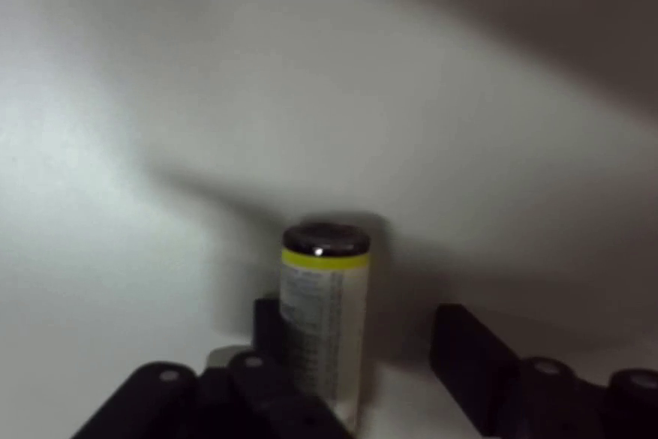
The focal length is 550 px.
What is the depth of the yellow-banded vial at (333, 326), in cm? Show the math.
Physical size ≈ 2.2 cm
Endpoints: (285, 323), (364, 328)
Size in pixels = sqrt((364 - 285)^2 + (328 - 323)^2) = 79 px
Depth = focal length * physical size / size in pixels = 550 * 2.2 / 79 = 15.3 cm
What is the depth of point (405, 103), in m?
0.150
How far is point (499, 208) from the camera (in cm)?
15.8
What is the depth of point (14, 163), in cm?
16.1
